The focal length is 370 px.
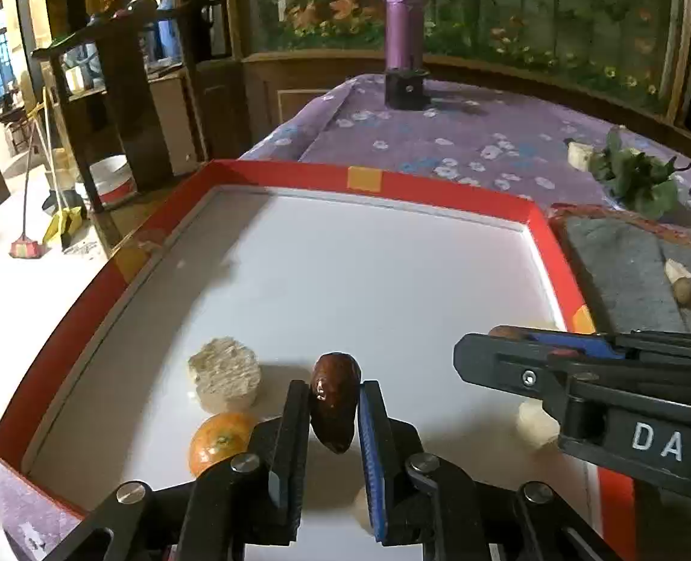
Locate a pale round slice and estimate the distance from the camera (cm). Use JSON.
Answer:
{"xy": [223, 373], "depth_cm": 14.1}

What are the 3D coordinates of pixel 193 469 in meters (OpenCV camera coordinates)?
(-0.050, 0.063, 0.105)

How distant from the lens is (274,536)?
63 mm

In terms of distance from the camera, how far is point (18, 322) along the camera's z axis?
119.8cm

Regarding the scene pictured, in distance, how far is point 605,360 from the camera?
8.0 cm

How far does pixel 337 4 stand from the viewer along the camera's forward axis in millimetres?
1105

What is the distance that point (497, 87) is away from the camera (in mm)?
1172

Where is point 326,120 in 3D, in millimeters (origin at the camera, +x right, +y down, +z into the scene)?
(-23, -211, 458)

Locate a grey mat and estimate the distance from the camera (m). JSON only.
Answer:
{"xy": [626, 267], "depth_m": 0.237}

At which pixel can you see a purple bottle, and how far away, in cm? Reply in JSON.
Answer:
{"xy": [403, 41], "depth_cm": 52.1}

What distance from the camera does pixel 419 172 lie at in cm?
35.0

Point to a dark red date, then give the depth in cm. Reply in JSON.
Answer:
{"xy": [334, 400], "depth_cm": 11.1}

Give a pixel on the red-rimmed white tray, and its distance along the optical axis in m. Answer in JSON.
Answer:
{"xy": [397, 186], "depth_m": 0.274}

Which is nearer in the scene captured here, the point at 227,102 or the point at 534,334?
the point at 534,334

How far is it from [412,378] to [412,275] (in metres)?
0.074

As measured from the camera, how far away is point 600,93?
3.554 feet

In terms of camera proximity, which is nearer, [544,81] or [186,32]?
[186,32]

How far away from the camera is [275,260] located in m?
0.224

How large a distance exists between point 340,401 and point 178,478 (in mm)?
76

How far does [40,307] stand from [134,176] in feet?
3.203

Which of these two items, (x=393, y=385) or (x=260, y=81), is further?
(x=260, y=81)

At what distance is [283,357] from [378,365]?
45 millimetres
